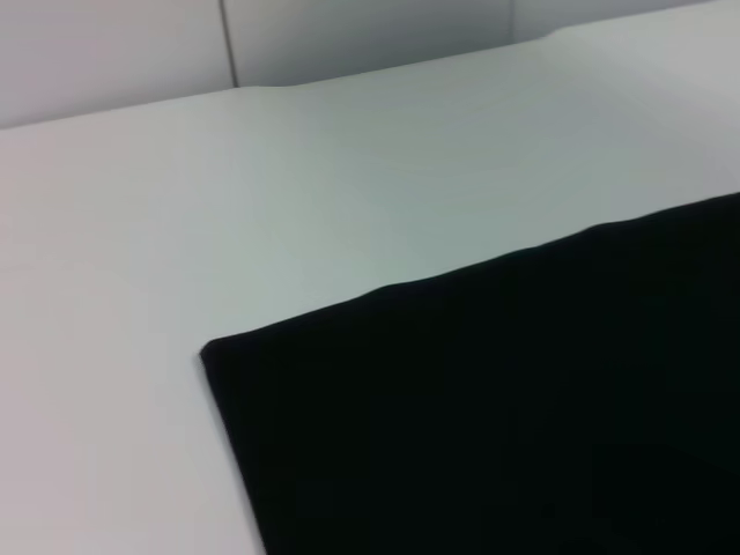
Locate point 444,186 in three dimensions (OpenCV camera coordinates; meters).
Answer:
(0.065, -0.075, 0.557)

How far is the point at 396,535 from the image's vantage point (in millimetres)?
306

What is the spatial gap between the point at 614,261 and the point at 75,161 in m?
0.462

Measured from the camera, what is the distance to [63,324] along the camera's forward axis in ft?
1.445

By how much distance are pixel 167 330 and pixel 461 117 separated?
1.192ft

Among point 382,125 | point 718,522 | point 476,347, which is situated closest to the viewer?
point 718,522

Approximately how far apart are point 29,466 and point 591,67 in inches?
25.32

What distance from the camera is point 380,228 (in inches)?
20.12

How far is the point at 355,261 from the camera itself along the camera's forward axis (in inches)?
18.82

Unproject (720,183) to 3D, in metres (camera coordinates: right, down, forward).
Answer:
(0.269, -0.074, 0.533)

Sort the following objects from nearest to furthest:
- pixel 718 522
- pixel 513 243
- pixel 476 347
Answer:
pixel 718 522
pixel 476 347
pixel 513 243

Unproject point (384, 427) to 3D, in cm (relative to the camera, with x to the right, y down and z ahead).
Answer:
(1.1, 7.4, 35.6)

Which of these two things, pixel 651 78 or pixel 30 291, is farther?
pixel 651 78

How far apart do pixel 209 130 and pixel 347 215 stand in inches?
8.59

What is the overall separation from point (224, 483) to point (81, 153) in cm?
42.2

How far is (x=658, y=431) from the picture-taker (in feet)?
1.131

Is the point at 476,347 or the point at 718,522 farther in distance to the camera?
the point at 476,347

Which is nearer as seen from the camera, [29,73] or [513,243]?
[513,243]

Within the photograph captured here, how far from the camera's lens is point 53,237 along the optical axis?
1.727 ft

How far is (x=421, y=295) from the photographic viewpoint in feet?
1.452

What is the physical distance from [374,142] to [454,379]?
31.0 centimetres

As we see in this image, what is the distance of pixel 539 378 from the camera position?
379 millimetres

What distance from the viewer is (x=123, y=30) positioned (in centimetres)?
70.9
